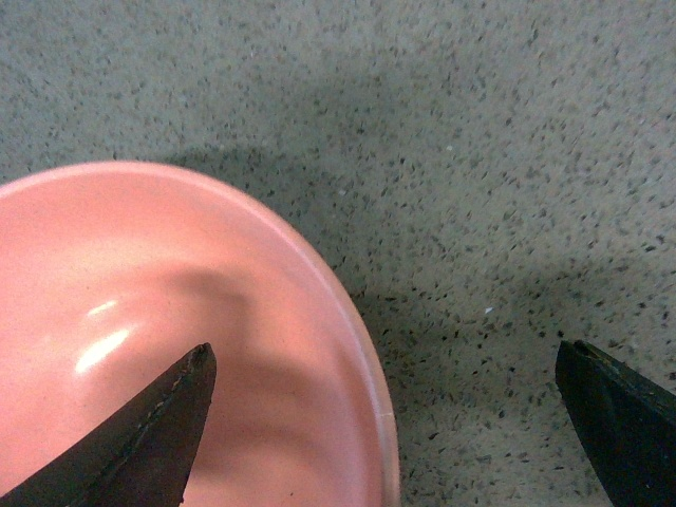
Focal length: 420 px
At which pixel can you see a bowl, and how far away, in m? (149, 306), 0.142 meters
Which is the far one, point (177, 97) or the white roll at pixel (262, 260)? I don't see a white roll.
the depth at point (282, 367)? 0.135 meters.
